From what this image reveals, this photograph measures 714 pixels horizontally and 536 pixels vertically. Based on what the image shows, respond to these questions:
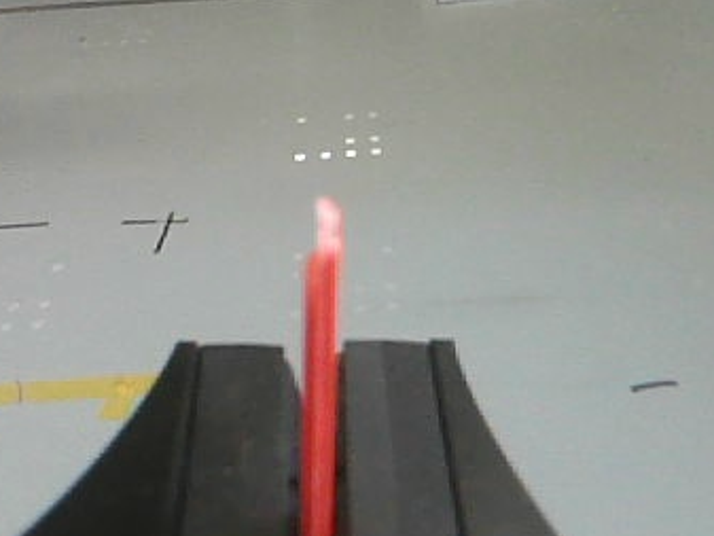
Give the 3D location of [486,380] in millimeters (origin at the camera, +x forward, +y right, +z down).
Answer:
(1561, 188, 161)

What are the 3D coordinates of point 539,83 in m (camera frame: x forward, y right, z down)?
(2.290, 0.403, -0.407)

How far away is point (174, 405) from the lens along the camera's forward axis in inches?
4.78

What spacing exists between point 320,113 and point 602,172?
627 millimetres

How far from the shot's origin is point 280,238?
1.891 meters

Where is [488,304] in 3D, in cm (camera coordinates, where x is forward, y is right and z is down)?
(169.8, 21.0, 5.6)

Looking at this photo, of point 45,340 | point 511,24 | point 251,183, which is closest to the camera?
point 45,340

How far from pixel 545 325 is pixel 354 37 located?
3.834 feet

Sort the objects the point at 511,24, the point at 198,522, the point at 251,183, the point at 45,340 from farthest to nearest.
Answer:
the point at 511,24 > the point at 251,183 > the point at 45,340 > the point at 198,522

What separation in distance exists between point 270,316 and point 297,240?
211mm

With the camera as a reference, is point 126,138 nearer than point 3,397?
No

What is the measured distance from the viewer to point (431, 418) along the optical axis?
0.120 m

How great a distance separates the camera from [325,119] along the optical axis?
223.7cm

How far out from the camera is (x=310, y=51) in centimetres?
251.6

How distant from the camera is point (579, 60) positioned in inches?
93.43

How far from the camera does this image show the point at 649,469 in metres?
1.411

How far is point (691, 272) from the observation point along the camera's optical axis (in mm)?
1726

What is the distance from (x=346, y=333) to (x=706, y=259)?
0.609 metres

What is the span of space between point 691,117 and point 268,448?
2153 mm

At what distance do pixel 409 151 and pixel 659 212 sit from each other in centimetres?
50.5

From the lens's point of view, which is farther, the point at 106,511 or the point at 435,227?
the point at 435,227

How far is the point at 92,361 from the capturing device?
1659 mm

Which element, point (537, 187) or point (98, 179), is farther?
point (98, 179)
